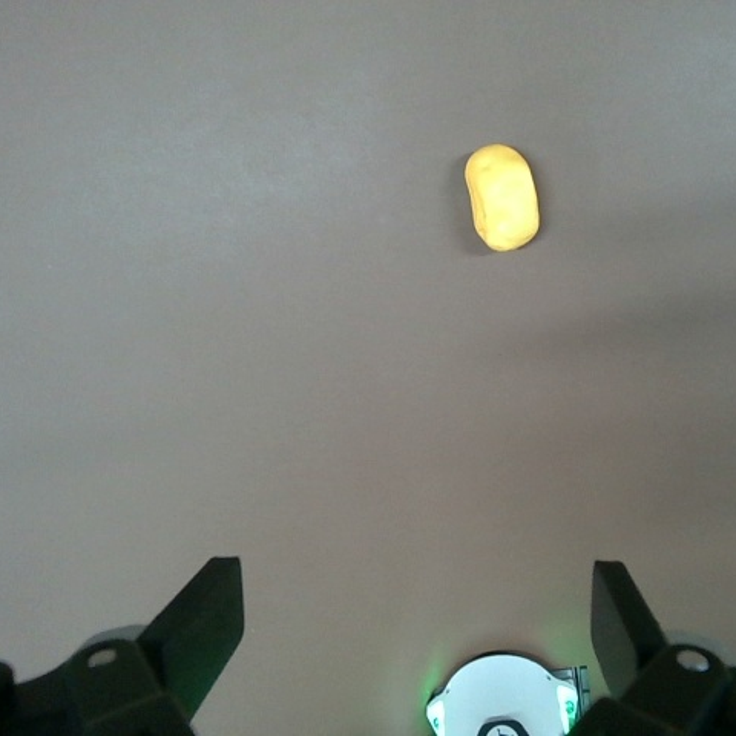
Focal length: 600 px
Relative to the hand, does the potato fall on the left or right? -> right
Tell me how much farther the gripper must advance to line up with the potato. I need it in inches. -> 13.9 inches
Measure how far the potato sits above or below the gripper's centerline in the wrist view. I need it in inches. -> 7.2 inches up
